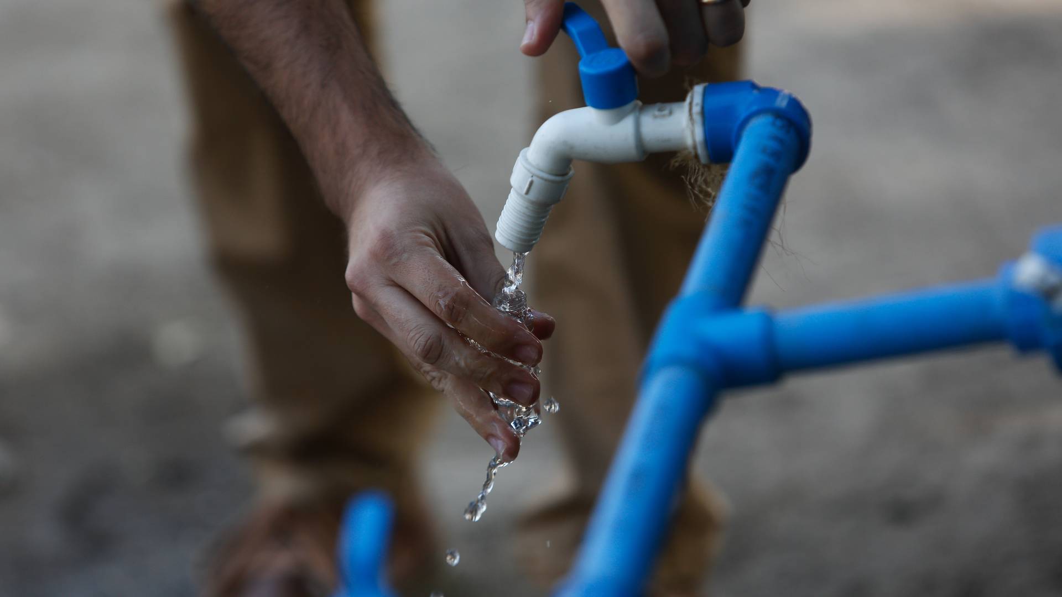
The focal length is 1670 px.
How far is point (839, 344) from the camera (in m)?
0.654
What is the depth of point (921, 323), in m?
0.649
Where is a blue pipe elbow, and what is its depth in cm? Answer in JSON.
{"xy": [743, 111], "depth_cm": 80.9}
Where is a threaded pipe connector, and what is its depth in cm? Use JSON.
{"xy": [529, 204], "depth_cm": 84.7}
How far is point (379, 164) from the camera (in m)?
0.923
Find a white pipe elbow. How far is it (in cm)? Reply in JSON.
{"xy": [591, 146], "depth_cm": 83.5}
